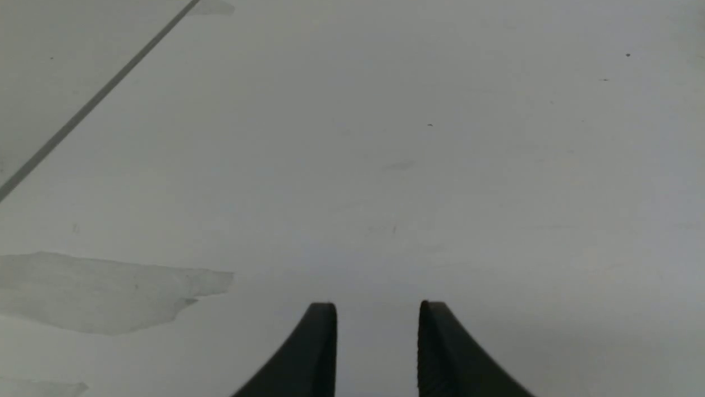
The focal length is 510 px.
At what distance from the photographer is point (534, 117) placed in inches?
13.52

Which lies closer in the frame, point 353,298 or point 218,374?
point 218,374

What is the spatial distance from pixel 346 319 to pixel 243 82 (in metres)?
0.234

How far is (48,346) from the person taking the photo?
238 mm

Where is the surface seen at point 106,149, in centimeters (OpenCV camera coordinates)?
(-16.7, -3.4, 34.8)

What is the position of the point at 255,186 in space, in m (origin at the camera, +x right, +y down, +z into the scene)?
(-0.059, -0.008, 0.310)

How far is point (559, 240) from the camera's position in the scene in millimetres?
264

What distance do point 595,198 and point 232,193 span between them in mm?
210

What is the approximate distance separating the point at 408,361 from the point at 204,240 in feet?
0.431

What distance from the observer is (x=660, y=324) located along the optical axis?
225 millimetres

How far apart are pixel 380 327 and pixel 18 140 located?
29.9cm

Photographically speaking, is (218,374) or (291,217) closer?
(218,374)

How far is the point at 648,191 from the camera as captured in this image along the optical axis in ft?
0.935

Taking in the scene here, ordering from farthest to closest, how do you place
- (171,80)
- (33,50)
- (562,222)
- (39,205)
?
1. (33,50)
2. (171,80)
3. (39,205)
4. (562,222)

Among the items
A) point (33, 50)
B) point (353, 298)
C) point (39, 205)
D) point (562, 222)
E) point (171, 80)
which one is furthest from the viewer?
point (33, 50)

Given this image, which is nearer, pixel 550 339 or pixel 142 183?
pixel 550 339

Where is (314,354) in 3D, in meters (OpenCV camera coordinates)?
(-0.007, 0.028, 0.089)

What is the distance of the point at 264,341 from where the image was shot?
0.232 metres

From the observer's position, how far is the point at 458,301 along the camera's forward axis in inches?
9.49

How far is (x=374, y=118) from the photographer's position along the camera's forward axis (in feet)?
1.162

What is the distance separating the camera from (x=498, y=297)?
0.789 ft

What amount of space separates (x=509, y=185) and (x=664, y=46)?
215mm

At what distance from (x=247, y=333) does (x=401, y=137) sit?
0.542 ft
